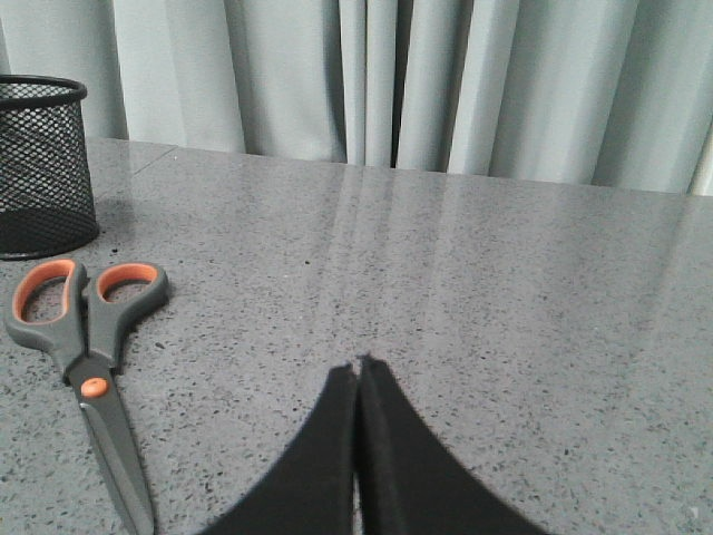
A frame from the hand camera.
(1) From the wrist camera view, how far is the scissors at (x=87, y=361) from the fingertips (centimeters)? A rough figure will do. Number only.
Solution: 17
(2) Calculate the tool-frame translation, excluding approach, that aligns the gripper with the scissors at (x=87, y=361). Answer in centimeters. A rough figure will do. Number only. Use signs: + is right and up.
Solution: [-12, -6]
